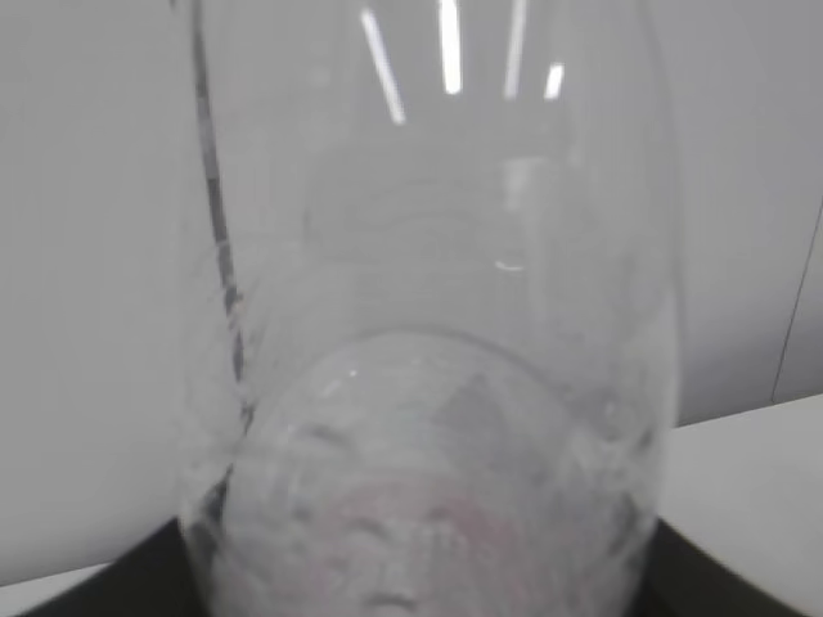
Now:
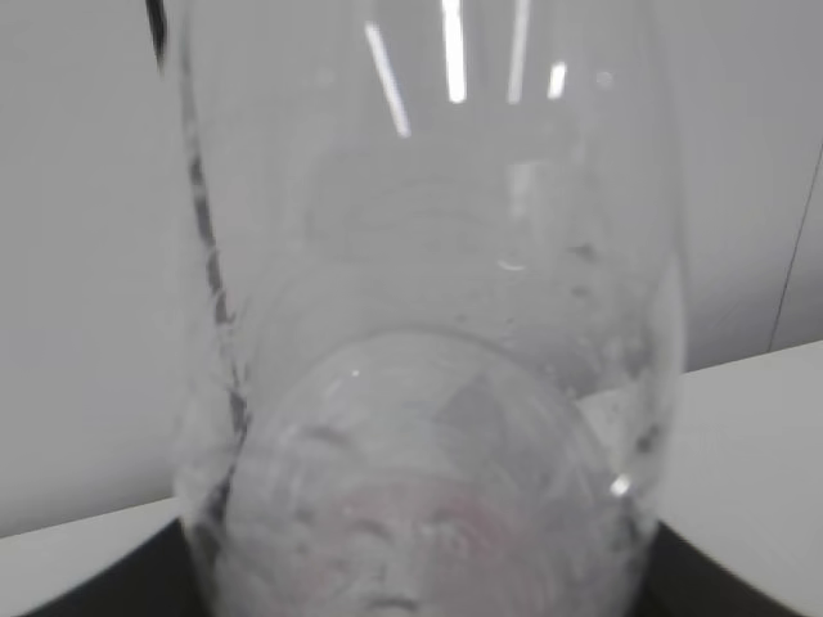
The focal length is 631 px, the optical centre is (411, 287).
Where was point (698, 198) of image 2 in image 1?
[699, 257]
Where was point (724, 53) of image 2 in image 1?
[723, 122]
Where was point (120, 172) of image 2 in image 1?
[146, 240]
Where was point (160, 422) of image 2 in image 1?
[174, 472]
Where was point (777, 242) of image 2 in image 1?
[777, 298]
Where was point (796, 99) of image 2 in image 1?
[794, 164]
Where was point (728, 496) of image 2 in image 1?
[727, 555]
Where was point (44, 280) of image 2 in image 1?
[71, 340]
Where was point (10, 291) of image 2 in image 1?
[39, 350]
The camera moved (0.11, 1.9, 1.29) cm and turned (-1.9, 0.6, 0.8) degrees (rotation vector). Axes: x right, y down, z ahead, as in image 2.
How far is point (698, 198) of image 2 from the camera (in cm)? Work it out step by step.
Match in image 1: (699, 257)
Lens distortion: small
With the camera's turn undone = (699, 257) rotated by (1.9, -0.6, -0.8) degrees = (691, 232)
Parallax in y = 232 - 198 = 34 px
Pixels from centre = 232 - 287 = -55 px
Depth = (focal length * move down - pixels from centre * move ahead) / parallax = (631 * 1.9 - (-55) * 1.29) / 34 = (1198.9 - (-70.95)) / 34 = 1269.85 / 34 = 37.3 cm
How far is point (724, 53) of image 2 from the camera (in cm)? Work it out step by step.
Match in image 1: (723, 122)
Lens distortion: small
With the camera's turn undone = (723, 122) rotated by (1.9, -0.6, -0.8) degrees = (715, 96)
Parallax in y = 96 - 53 = 43 px
Pixels from centre = 96 - 287 = -191 px
Depth = (focal length * move down - pixels from centre * move ahead) / parallax = (631 * 1.9 - (-191) * 1.29) / 43 = (1198.9 - (-246.39)) / 43 = 1445.29 / 43 = 33.6 cm
